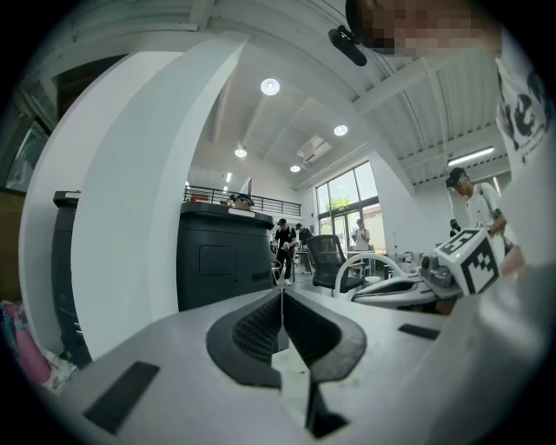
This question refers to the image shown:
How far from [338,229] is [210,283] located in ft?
19.948

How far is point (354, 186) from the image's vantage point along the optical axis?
5120 mm

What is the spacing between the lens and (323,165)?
5.760 m

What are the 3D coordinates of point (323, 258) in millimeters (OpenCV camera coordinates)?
(513, 430, 1468)

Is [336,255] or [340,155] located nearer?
[336,255]

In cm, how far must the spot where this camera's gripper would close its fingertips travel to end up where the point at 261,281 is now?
59.9

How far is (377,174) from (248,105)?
17.904 feet

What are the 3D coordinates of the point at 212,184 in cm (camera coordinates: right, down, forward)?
(-321.0, -178.2, 571.7)

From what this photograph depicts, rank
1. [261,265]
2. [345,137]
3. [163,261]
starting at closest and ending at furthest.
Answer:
[163,261] → [261,265] → [345,137]

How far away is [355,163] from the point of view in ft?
15.958

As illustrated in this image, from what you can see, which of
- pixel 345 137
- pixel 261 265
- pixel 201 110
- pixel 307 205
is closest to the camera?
pixel 201 110

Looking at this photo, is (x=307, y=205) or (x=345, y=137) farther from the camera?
(x=307, y=205)

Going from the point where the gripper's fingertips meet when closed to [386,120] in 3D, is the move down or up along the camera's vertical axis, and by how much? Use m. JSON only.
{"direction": "up", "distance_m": 1.573}

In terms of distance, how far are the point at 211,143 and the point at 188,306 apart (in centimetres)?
674.3

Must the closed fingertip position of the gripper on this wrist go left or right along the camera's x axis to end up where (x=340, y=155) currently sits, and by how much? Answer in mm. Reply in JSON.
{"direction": "right", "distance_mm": 2588}

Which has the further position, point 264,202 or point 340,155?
point 264,202

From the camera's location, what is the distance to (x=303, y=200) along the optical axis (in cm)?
730.8

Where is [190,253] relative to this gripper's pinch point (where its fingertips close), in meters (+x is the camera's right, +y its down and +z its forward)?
(-0.357, 0.070, 0.340)

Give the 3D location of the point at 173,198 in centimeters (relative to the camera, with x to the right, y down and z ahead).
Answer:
(-29.7, -6.6, 30.4)

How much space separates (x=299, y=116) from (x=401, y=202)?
4702 mm

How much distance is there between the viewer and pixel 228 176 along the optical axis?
5.930m

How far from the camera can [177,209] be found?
0.364m

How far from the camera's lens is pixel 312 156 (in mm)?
5002

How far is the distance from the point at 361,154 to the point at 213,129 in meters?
6.393

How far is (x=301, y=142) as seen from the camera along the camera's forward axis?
5.269 meters

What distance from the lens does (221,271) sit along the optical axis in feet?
1.672

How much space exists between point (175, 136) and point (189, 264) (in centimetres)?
43.7
